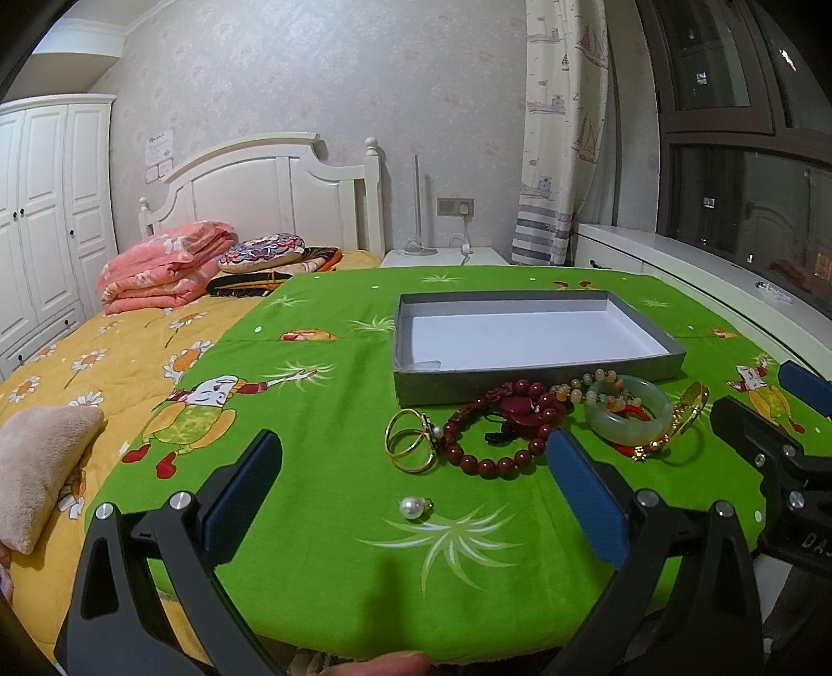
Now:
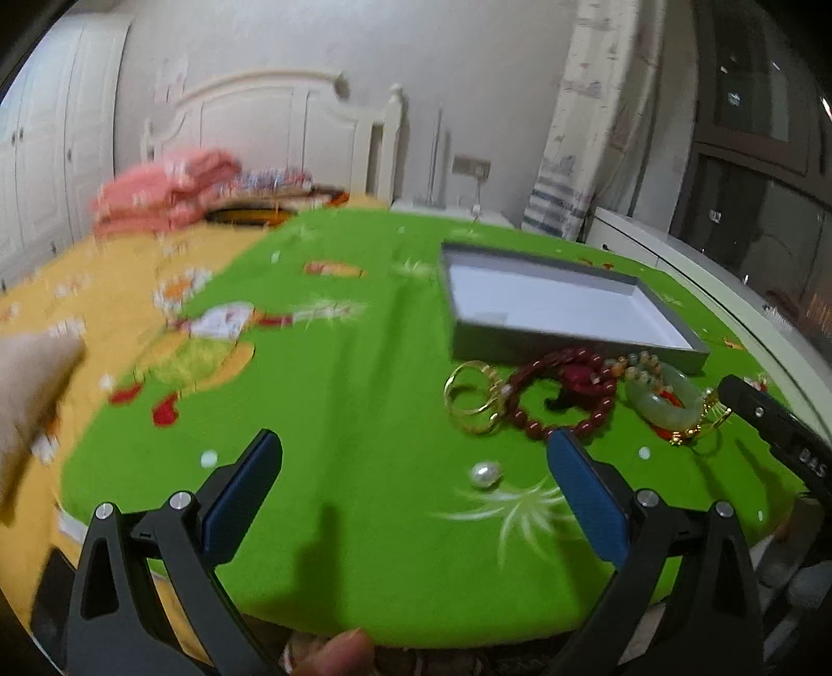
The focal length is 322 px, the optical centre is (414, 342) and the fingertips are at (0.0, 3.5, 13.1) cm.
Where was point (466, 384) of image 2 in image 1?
[409, 428]
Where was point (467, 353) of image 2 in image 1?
[411, 399]
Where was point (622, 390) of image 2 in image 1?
[580, 412]
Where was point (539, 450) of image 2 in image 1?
[474, 483]
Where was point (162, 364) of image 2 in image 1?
[164, 429]
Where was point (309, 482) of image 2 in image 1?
[269, 518]
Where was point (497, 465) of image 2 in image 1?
[422, 500]
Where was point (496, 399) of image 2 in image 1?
[428, 440]
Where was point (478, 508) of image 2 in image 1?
[407, 537]
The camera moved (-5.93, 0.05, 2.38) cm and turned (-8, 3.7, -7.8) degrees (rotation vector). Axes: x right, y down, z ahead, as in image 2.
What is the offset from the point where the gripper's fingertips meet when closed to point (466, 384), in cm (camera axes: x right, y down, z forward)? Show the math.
In image 1: (409, 428)
Lens distortion: small
Without the rotation = (409, 428) rotated by (8, -3.7, 7.8) degrees = (380, 379)
Disparity in x = 380 - 466 = -86 px
Pixels from centre = 380 - 414 = -34 px
Depth = (focal length · move right - pixels from centre · move ahead) / disparity = (322 · (-5.93) - (-34) · 2.38) / (-86) = (-1909.46 - (-80.92)) / (-86) = -1828.54 / (-86) = 21.3 cm
Right of the camera = (x - centre x) · depth / focal length = (466 - 414) · 21.3 / 322 = 3.4 cm
Down from the camera = (y - centre y) · depth / focal length = (384 - 342) · 21.3 / 322 = 2.8 cm
From the fingertips = (right, down, depth) - fingertips = (3.4, 2.8, 21.3) - (0.0, 3.5, 13.1) = (3.4, -0.7, 8.2) cm
Between the fingers? no
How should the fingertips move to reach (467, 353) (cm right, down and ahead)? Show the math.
In image 1: (411, 399)
Lens distortion: small
Without the rotation = (411, 399) rotated by (8, -3.7, 7.8) degrees = (386, 351)
Disparity in x = 386 - 467 = -81 px
Pixels from centre = 386 - 414 = -28 px
Depth = (focal length · move right - pixels from centre · move ahead) / disparity = (322 · (-5.93) - (-28) · 2.38) / (-81) = (-1909.46 - (-66.64)) / (-81) = -1842.82 / (-81) = 22.8 cm
Right of the camera = (x - centre x) · depth / focal length = (467 - 414) · 22.8 / 322 = 3.8 cm
Down from the camera = (y - centre y) · depth / focal length = (353 - 342) · 22.8 / 322 = 0.8 cm
From the fingertips = (right, down, depth) - fingertips = (3.8, 0.8, 22.8) - (0.0, 3.5, 13.1) = (3.8, -2.7, 9.7) cm
Between the fingers? no
